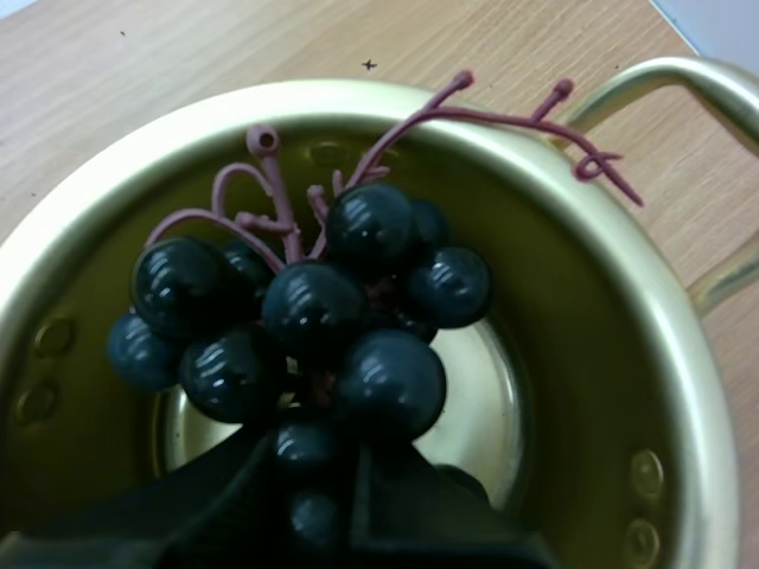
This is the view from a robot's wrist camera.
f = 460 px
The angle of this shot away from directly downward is 11 degrees.
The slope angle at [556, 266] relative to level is 82 degrees.
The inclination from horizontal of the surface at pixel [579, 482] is 83 degrees.
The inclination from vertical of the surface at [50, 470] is 13 degrees.
